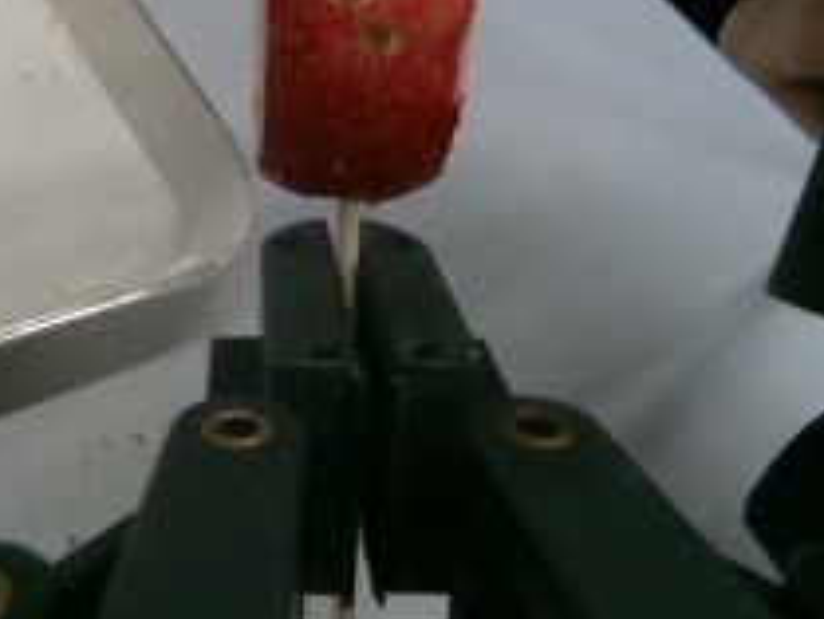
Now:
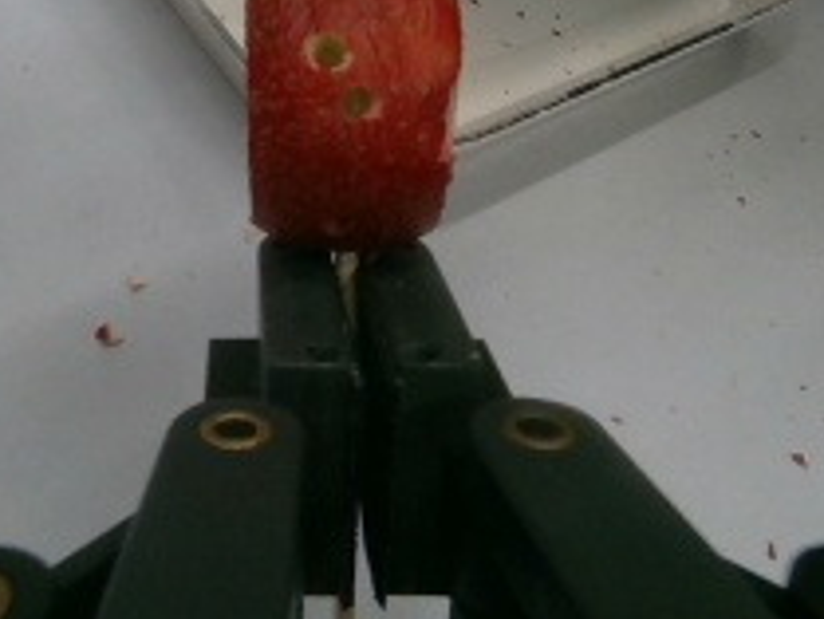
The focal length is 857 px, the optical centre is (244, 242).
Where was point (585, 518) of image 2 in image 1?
on the gripper
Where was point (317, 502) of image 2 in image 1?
on the gripper
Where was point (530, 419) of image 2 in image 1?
on the gripper
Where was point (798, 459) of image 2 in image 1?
out of view
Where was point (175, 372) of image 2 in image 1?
out of view
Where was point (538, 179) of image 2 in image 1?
out of view
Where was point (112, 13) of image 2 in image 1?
out of view
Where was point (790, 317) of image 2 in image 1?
out of view
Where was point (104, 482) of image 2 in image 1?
out of view
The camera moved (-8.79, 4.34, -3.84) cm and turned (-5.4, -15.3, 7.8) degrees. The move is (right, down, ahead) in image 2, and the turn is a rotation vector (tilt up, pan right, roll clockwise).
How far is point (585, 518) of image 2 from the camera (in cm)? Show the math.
In image 1: it moves with the camera, so can't triangulate
Depth ≈ 5.8 cm
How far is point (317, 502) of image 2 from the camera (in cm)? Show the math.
In image 1: it moves with the camera, so can't triangulate
Depth ≈ 7.6 cm
